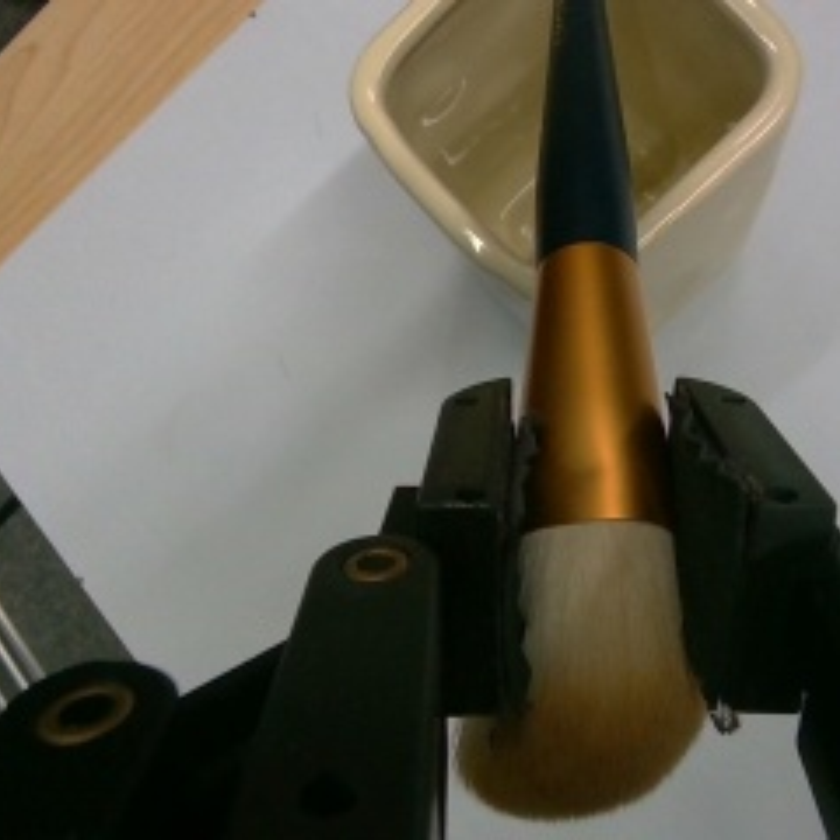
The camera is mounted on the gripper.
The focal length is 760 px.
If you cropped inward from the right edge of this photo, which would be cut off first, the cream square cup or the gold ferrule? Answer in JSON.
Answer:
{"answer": "the gold ferrule"}
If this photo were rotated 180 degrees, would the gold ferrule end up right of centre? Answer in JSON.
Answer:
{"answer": "no"}
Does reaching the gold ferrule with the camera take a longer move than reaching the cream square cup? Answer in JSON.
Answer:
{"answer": "no"}
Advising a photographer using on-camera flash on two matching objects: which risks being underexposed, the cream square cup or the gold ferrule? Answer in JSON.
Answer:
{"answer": "the cream square cup"}
